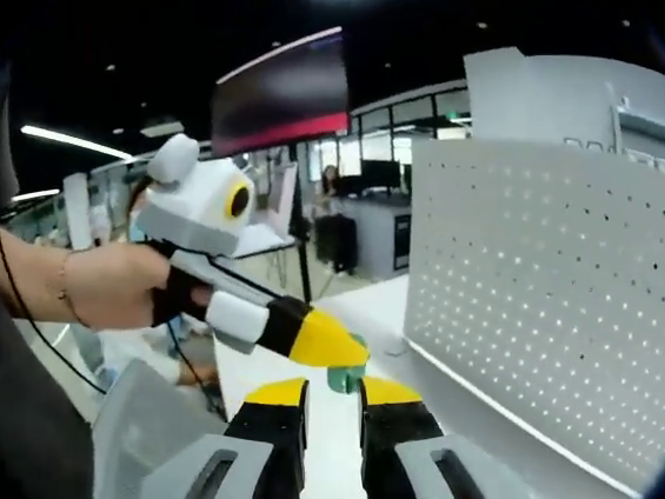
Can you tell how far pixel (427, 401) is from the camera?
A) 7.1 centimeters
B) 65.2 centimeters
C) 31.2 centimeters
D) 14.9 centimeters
C
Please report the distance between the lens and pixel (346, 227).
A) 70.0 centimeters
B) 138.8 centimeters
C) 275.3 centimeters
C
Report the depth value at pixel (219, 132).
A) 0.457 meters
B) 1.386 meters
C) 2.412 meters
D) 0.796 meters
D
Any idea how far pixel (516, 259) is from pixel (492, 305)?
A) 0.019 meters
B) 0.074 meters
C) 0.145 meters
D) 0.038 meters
B
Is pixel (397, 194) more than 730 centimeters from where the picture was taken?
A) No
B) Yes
A
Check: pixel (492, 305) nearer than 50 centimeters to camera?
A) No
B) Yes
B
